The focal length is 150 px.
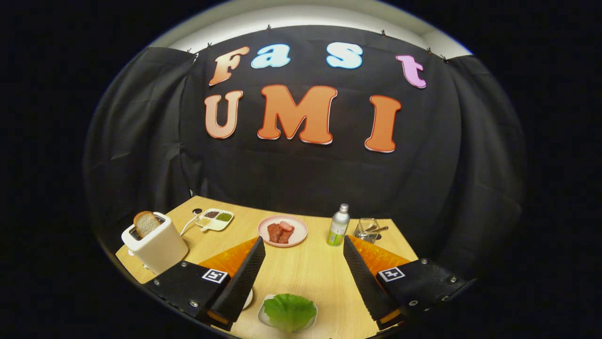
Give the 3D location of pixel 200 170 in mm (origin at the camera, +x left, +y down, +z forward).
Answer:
(764, -46, 941)

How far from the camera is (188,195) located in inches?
37.44

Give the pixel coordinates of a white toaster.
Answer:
(157, 245)

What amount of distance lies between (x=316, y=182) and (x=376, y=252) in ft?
2.161

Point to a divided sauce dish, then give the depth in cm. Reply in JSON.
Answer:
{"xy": [215, 219], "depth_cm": 55.3}

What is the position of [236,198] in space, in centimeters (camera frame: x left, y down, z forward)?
(44.1, 17.2, 92.3)

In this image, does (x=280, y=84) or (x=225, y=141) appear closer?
(x=280, y=84)

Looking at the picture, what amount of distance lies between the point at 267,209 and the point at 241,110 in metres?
0.659

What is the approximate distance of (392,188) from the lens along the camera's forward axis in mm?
709

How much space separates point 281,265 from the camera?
0.383m

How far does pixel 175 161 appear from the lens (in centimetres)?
82.9

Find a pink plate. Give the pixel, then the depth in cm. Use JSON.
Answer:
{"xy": [297, 238], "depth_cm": 50.5}

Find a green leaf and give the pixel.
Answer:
(289, 310)

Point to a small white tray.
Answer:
(262,316)

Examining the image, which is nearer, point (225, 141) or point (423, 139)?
point (423, 139)

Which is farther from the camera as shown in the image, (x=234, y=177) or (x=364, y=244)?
(x=234, y=177)

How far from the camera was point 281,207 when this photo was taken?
85.5cm

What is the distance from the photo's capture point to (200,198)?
0.731 metres

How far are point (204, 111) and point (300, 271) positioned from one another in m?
1.083

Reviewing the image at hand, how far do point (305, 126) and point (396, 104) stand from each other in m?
0.467

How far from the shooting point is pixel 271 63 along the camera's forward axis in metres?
0.591

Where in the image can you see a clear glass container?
(368, 229)

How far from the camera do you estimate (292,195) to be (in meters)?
0.815
